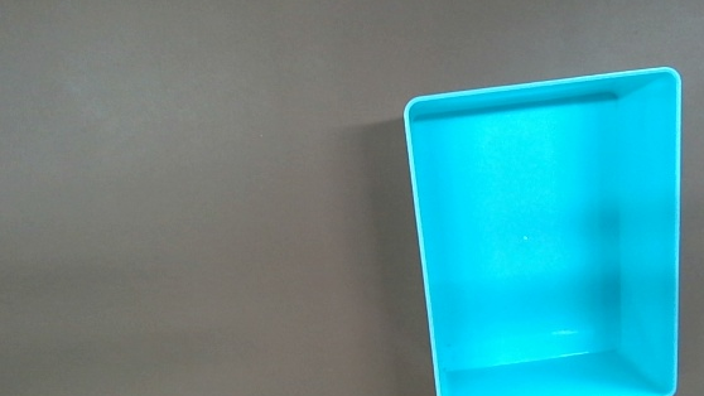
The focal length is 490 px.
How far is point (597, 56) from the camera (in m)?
0.51
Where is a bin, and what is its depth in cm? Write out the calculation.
Pixel: (650, 227)
Edges: (422, 264), (679, 233)
Apparent size = √((679 − 422)² + (264 − 233)²) = 259 px
Real size ≈ 25.7 cm
Depth = focal length × real size / apparent size = 490 × 25.7 / 259 = 48.6 cm
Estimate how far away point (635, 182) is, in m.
0.51
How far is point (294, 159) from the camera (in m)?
0.52
